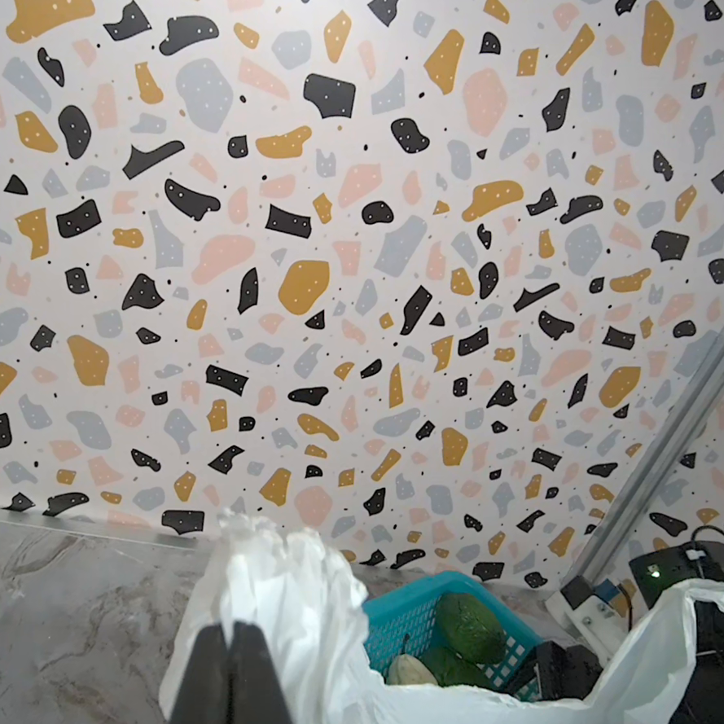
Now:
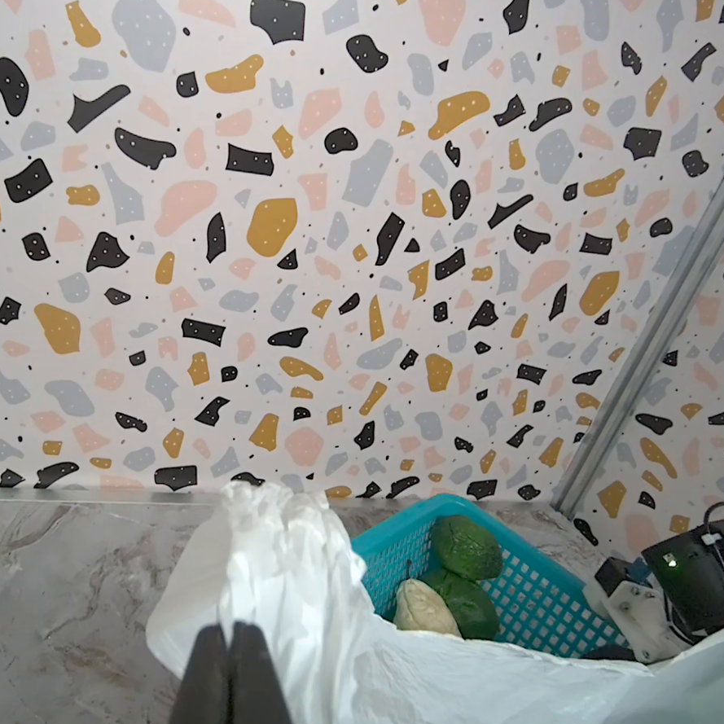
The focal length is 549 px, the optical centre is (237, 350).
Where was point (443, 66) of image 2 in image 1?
[481, 154]
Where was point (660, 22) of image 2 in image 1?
[692, 135]
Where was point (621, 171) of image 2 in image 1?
[648, 270]
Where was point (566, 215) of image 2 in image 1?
[591, 307]
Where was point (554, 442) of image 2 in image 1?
[564, 531]
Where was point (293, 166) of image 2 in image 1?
[330, 232]
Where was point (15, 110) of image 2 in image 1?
[76, 153]
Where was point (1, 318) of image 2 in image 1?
[34, 344]
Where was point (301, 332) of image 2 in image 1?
[321, 391]
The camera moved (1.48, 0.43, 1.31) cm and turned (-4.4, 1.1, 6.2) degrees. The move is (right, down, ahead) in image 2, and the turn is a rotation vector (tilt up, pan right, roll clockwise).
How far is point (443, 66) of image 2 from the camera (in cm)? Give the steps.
In image 1: (481, 154)
Lens distortion: small, but non-square pixels can throw off triangulation
Estimated depth ≈ 58.6 cm
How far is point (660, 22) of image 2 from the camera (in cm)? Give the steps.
In image 1: (692, 135)
Lens distortion: small, but non-square pixels can throw off triangulation
Estimated depth ≈ 62.9 cm
